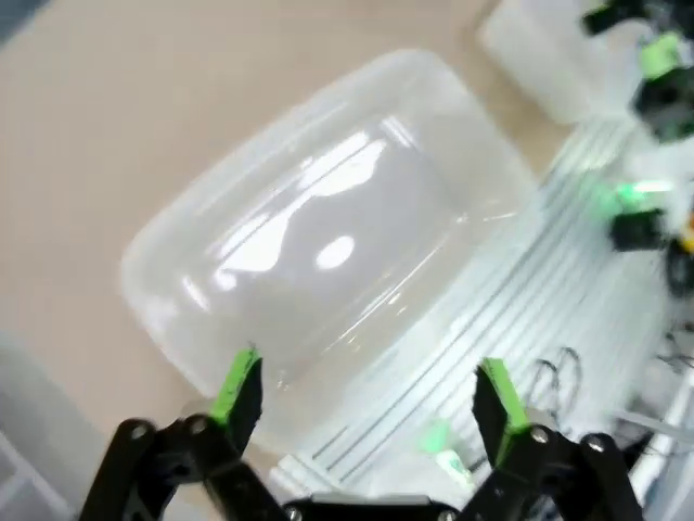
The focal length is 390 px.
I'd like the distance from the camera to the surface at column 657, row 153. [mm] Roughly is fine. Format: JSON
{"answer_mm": 625}
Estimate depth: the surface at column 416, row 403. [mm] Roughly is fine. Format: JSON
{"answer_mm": 559}
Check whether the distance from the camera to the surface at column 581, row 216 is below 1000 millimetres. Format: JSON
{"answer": true}
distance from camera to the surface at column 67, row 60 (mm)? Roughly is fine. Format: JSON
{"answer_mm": 322}
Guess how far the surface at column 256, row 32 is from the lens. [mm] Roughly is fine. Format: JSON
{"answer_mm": 375}
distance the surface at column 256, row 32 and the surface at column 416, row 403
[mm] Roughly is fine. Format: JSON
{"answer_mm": 540}
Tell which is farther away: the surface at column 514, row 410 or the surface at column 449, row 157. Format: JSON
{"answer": "surface at column 449, row 157"}
